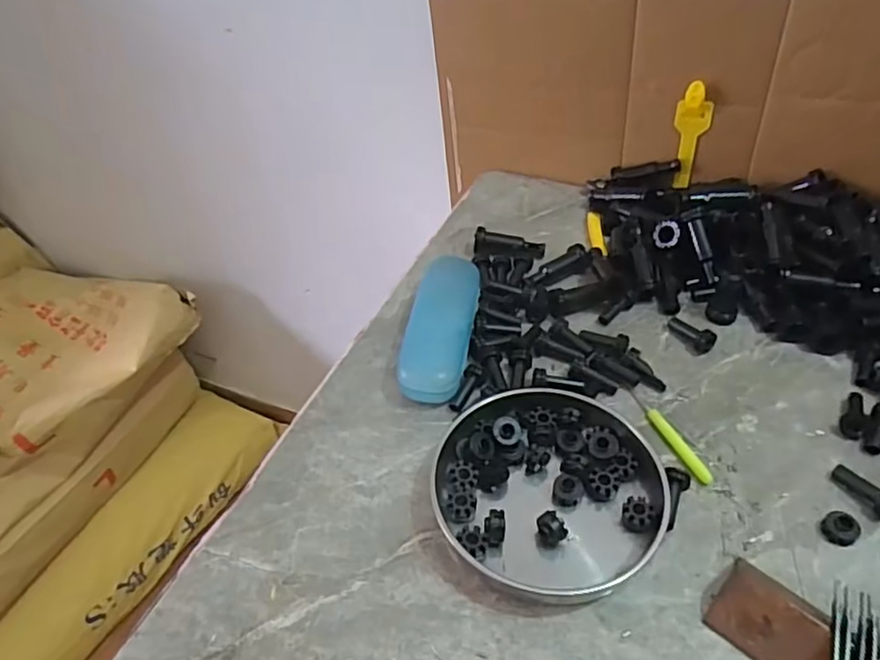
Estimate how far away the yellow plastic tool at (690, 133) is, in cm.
58.9
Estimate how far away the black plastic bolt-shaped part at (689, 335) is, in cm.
49.2
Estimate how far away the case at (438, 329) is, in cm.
48.8
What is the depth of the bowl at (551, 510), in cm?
38.4
